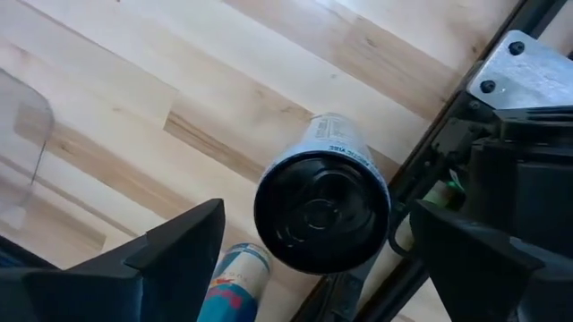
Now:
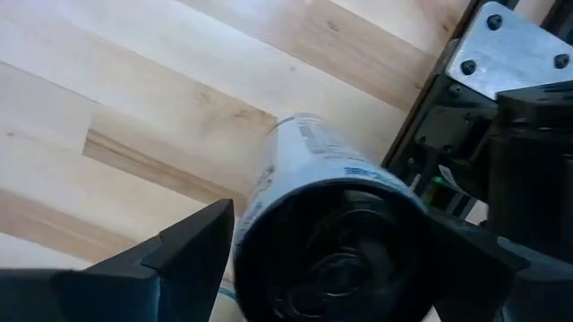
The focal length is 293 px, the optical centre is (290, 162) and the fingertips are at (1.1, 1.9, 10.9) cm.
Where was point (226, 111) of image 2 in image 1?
[276, 106]
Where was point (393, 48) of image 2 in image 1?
[424, 65]
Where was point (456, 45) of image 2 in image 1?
[479, 66]
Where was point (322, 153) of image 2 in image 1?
[321, 137]
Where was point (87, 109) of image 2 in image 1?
[170, 95]
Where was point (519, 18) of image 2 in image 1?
[541, 46]
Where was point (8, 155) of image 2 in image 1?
[114, 124]
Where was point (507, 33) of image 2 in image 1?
[528, 59]
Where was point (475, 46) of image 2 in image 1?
[496, 68]
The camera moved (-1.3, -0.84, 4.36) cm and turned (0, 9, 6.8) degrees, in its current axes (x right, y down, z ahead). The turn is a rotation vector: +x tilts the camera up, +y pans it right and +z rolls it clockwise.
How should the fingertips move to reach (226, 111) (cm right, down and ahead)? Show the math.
Match in image 1: (276, 106)
Lens distortion: small
With the camera's turn undone = (276, 106) rotated by (0, -9, -6.8) degrees = (222, 110)
Disparity in x = 222 - 226 = -4 px, too small to triangulate
Depth ~ 21.5 cm
Right of the camera = (x - centre x) * depth / focal length = (226 - 290) * 21.5 / 293 = -4.7 cm
Down from the camera = (y - centre y) * depth / focal length = (111 - 162) * 21.5 / 293 = -3.7 cm
From the fingertips = (right, down, depth) - fingertips = (-4.7, -3.7, 21.5) - (1.1, 1.9, 10.9) = (-5.8, -5.6, 10.6) cm
If I closed now, would that point be between the fingertips? no
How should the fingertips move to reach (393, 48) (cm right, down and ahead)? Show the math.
Match in image 1: (424, 65)
Lens distortion: small
With the camera's turn undone = (424, 65) rotated by (0, -9, -6.8) degrees = (360, 58)
Disparity in x = 360 - 393 = -33 px
Pixels from centre = 360 - 290 = 70 px
Depth = (focal length * move right - pixels from centre * move ahead) / disparity = (293 * (-1.3) - 70 * 4.36) / (-33) = (-380.9 - 305.2) / (-33) = -686.1 / (-33) = 20.8 cm
Right of the camera = (x - centre x) * depth / focal length = (393 - 290) * 20.8 / 293 = 7.3 cm
Down from the camera = (y - centre y) * depth / focal length = (48 - 162) * 20.8 / 293 = -8.1 cm
From the fingertips = (right, down, depth) - fingertips = (7.3, -8.1, 20.8) - (1.1, 1.9, 10.9) = (6.2, -10.0, 9.9) cm
If I closed now, would that point be between the fingertips? no
